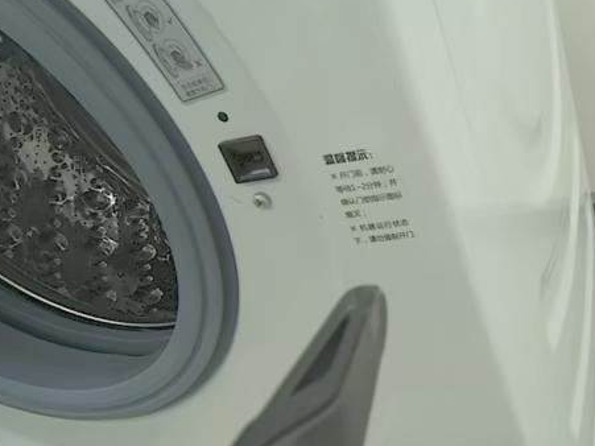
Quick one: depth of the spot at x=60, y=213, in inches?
It's about 27.3 inches away.

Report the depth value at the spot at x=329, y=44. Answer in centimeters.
23.8 centimeters from the camera.

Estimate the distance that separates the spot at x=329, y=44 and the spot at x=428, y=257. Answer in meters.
0.095 meters or so.

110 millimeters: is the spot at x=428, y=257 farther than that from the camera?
yes

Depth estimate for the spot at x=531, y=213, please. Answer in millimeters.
It's roughly 378 millimeters from the lens.

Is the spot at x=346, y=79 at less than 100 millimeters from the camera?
no

